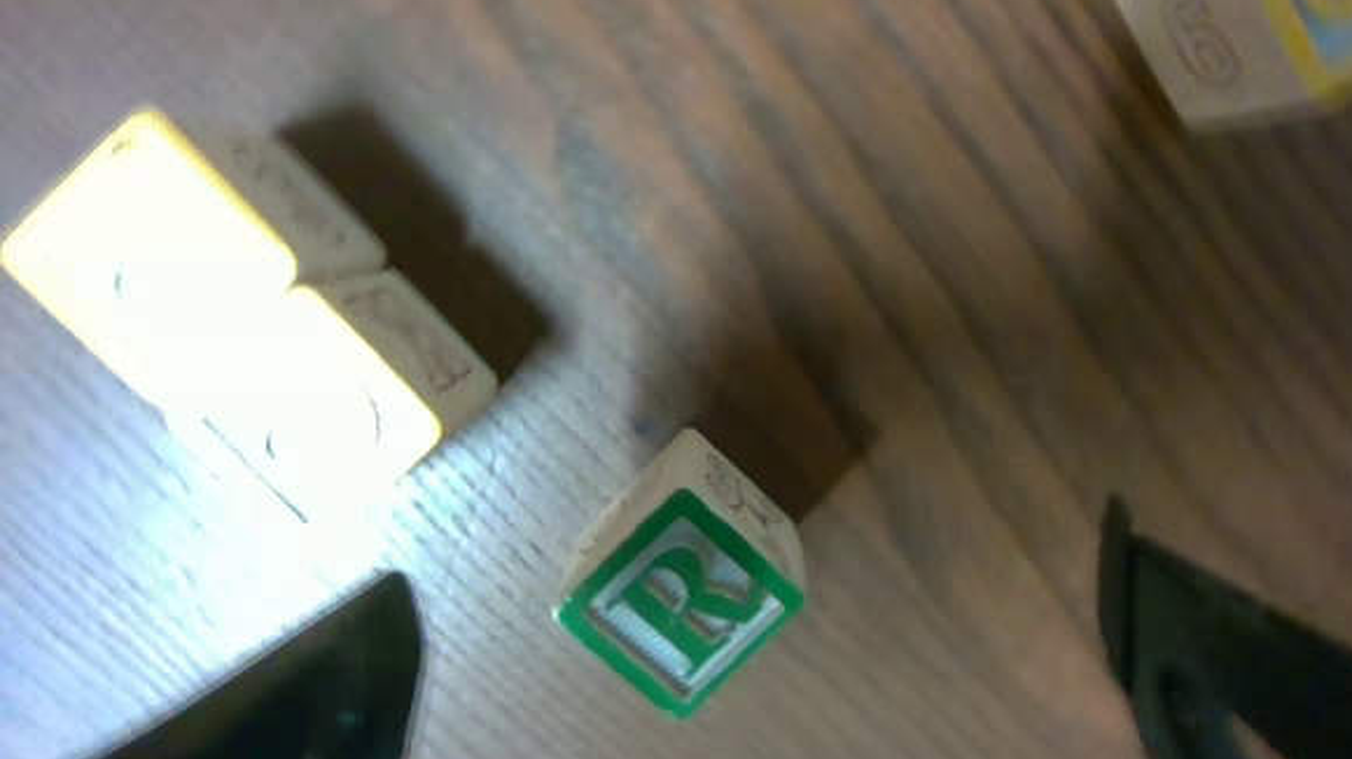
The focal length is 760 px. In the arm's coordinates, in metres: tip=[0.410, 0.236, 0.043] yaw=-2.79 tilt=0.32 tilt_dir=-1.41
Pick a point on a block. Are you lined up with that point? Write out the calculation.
Block: pixel (1278, 15)
Going straight down, the gripper lands at: (731, 559)
Error right in the picture ≈ 0.076 m
Error up in the picture ≈ 0.079 m
Picture right, in the arm's axes = (cos(yaw), sin(yaw)) = (cos(-2.79), sin(-2.79)) = (-0.939, -0.344)
Picture up, in the arm's axes = (-sin(yaw), cos(yaw)) = (0.344, -0.939)
Move = error right × picture right + error up × picture up = 0.076 × (-0.939, -0.344) + 0.079 × (0.344, -0.939) = (-0.044, -0.100) m
Goal = tip + move = (0.410, 0.236) + (-0.044, -0.100) = (0.366, 0.136) m
Length of the move = √((-0.044)² + (-0.100)²) = 0.109 m
Lined up (within 0.02 m)? 0.109 ≥ 0.02, so no
